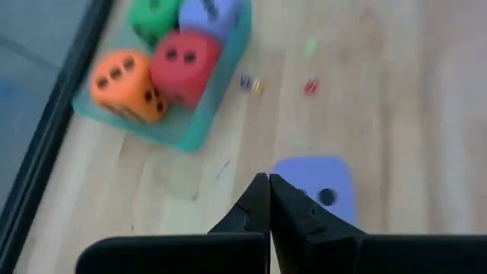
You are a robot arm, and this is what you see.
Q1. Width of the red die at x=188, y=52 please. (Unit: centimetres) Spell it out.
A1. Seven centimetres

